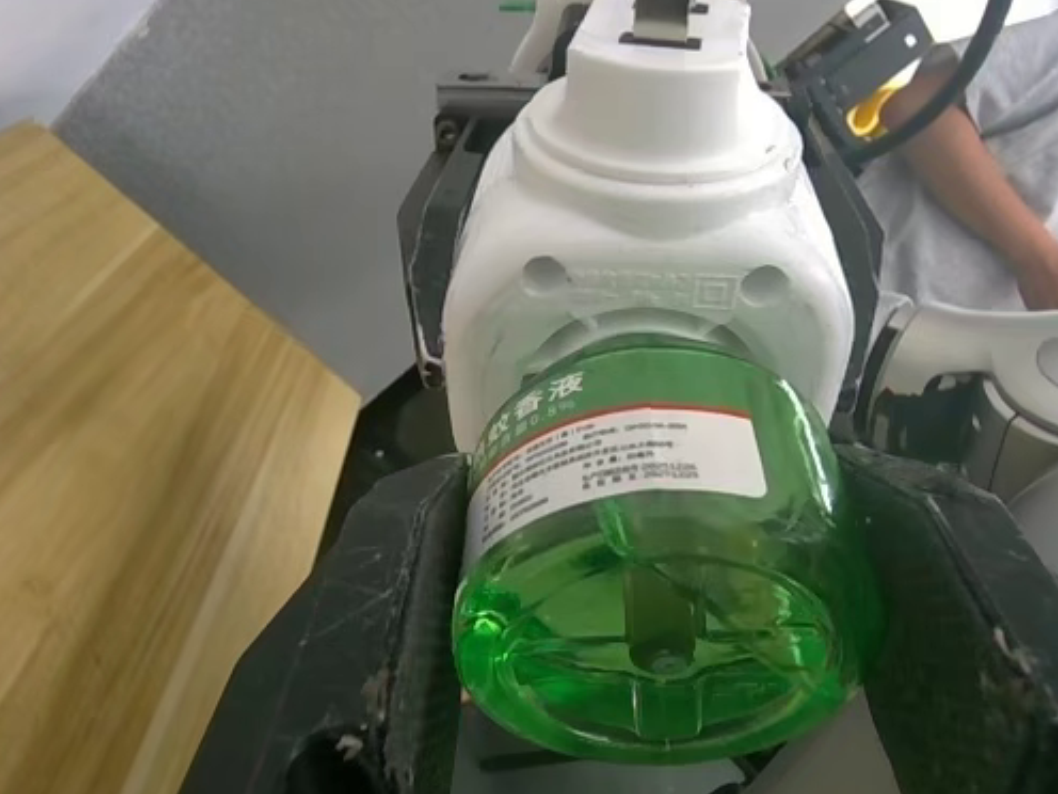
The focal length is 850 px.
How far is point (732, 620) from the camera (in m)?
0.076
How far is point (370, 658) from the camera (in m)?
0.063
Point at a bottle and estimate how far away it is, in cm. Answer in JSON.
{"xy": [670, 602], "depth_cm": 7.4}
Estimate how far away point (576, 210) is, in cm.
9.3
